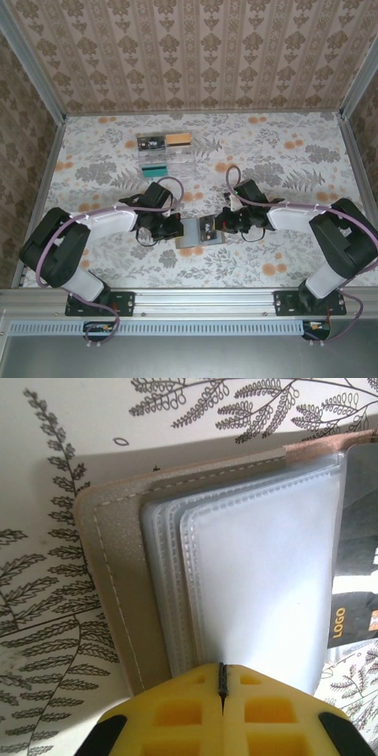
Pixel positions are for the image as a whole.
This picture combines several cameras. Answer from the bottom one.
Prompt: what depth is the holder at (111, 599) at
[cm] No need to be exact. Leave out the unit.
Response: 8

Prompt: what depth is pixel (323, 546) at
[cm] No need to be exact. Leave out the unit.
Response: 10

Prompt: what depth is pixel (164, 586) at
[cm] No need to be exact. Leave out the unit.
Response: 8

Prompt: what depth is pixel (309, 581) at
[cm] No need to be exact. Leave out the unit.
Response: 10

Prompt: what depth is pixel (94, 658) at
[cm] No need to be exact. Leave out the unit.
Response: 9

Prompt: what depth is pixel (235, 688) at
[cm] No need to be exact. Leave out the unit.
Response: 7

